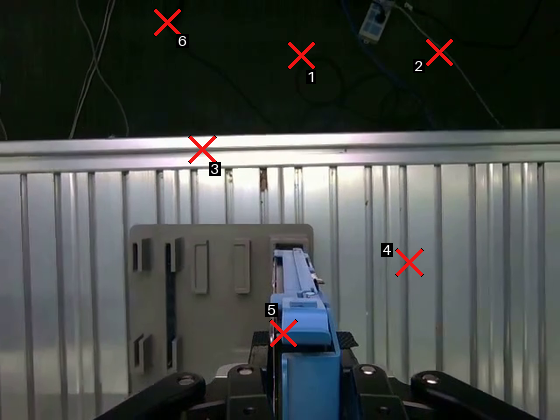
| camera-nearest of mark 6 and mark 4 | Mark 4 |
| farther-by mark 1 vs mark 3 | 81.9 centimetres |
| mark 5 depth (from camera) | 12.1 centimetres |
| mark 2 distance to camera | 121.1 centimetres |
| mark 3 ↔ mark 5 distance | 31.1 centimetres |
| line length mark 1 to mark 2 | 48.7 centimetres |
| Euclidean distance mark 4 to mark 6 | 123.5 centimetres |
